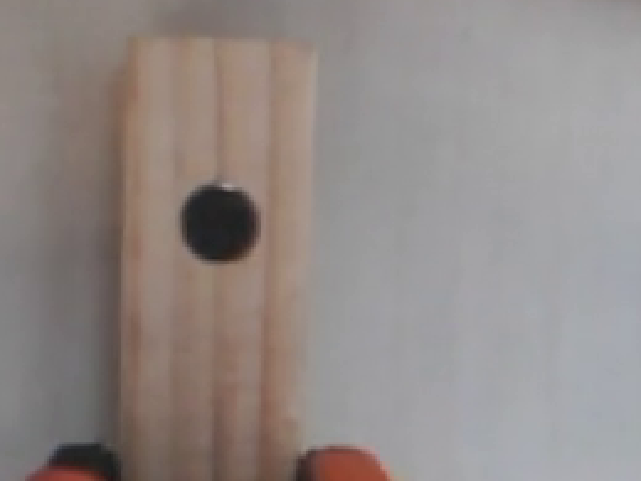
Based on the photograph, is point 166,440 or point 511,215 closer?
point 166,440

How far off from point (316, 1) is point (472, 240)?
0.103ft

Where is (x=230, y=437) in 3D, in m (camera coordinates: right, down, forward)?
(-0.008, 0.018, 0.109)

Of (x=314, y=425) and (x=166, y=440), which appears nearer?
(x=166, y=440)

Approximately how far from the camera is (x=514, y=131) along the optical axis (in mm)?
133

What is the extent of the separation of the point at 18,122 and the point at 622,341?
0.233 feet

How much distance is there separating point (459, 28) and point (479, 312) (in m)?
0.031

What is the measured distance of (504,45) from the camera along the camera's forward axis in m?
0.131

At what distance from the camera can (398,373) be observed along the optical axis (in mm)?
136

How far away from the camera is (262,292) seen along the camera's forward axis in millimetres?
108

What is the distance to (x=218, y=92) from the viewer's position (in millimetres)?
107

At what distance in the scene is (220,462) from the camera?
0.110m

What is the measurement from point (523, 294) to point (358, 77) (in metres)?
0.031

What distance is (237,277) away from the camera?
0.354 ft

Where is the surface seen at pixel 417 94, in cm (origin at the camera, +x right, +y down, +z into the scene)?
(1.0, -1.5, 13.0)

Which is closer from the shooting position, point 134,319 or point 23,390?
point 134,319

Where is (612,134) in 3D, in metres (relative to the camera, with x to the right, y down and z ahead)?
(0.031, -0.012, 0.135)

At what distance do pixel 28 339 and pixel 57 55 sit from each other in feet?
0.099

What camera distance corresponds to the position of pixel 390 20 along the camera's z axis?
0.127 m

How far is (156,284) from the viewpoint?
0.351 ft

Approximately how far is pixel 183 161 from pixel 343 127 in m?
0.027
